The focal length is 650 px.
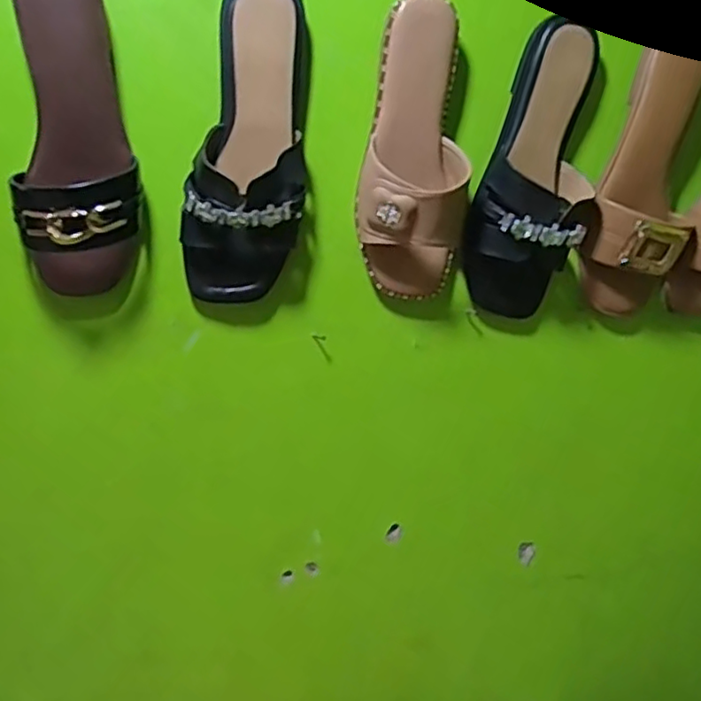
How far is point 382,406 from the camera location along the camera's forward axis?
638 millimetres

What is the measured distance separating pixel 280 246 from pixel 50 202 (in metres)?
0.177

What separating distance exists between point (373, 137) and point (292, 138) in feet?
0.233

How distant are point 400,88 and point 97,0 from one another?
0.802 ft

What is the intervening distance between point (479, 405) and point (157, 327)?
1.066 ft

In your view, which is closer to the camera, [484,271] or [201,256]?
[201,256]

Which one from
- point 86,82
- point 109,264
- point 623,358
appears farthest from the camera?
point 623,358

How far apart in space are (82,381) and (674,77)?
588 millimetres

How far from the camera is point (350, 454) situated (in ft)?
2.130

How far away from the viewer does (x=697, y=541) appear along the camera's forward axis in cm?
75.6

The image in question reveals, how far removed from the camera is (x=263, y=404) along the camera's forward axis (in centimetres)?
60.2

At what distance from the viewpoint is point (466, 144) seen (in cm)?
56.2

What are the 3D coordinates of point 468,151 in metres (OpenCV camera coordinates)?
(0.103, -0.173, 0.564)

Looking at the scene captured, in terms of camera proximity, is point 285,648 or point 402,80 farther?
point 285,648

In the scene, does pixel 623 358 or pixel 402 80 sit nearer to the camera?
pixel 402 80

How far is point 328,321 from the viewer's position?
59.0cm

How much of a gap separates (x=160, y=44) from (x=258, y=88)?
0.085 meters

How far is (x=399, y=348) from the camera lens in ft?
2.021

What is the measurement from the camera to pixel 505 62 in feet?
1.777

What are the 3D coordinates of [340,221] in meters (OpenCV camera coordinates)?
(-0.009, -0.112, 0.562)

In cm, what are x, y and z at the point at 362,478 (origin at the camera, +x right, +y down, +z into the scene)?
(1.2, 12.9, 66.3)

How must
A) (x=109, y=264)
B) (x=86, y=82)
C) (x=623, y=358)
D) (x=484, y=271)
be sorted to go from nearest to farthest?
(x=86, y=82) < (x=109, y=264) < (x=484, y=271) < (x=623, y=358)

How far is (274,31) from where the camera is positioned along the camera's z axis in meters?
0.492
